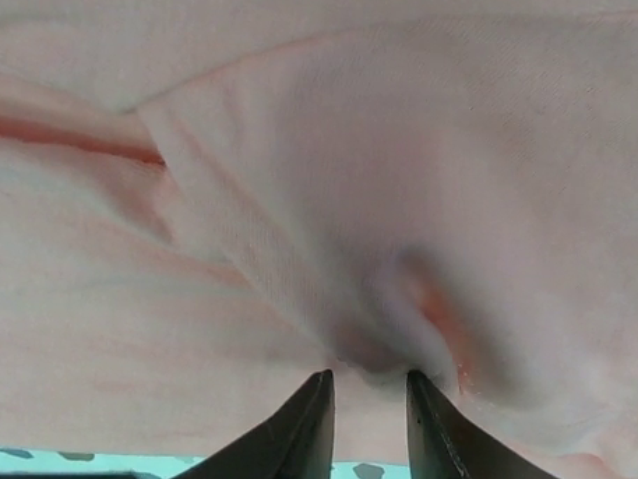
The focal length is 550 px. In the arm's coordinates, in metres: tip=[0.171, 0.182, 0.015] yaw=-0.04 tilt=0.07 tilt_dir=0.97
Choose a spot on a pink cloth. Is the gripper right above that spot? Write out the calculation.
Pink cloth: at (203, 192)
Spot straight below the gripper: (368, 375)
Error right in the picture ≈ -0.031 m
Error up in the picture ≈ 0.061 m
Picture right, in the arm's axes = (cos(yaw), sin(yaw)) = (cos(-0.04), sin(-0.04)) = (0.999, -0.040)
Picture up, in the arm's axes = (-sin(yaw), cos(yaw)) = (0.040, 0.999)
Move = error right × picture right + error up × picture up = -0.031 × (0.999, -0.040) + 0.061 × (0.040, 0.999) = (-0.029, 0.062) m
Target = tip + move = (0.171, 0.182) + (-0.029, 0.062) = (0.142, 0.244) m
Distance to move = √((-0.029)² + 0.062²) = 0.068 m
Lined up (within 0.02 m)? 0.068 ≥ 0.02, so no
